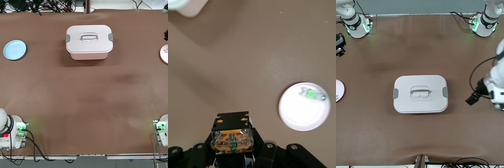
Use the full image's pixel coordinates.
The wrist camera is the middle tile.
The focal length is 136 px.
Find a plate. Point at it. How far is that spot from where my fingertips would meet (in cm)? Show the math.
Where the fingertips would meet: at (234, 133), depth ~ 16.4 cm
Plate: at (299, 115), depth ~ 51.4 cm
Ahead = object depth - fingertip depth = 51.4 - 16.4 = 35.0 cm
Right of the fingertips ~ 22.2 cm
Down from the fingertips ~ 5.9 cm
Straight-line distance = sqrt(ahead**2 + right**2 + down**2) = sqrt(35.0**2 + 22.2**2 + 5.9**2) = 41.9 cm
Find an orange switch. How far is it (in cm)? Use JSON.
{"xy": [232, 137], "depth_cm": 11.4}
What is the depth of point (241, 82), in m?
0.505
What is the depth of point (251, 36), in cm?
48.7
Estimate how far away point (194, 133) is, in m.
0.526
